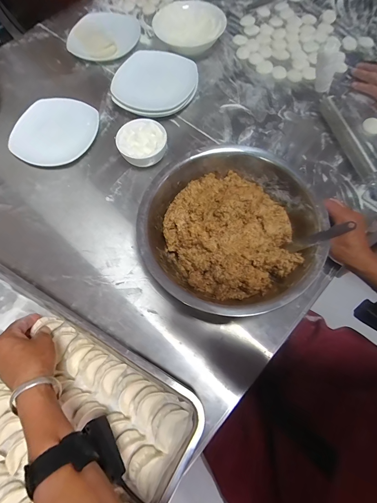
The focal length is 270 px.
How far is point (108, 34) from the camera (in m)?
0.706
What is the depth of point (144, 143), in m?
0.521
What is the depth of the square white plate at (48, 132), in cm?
58.2
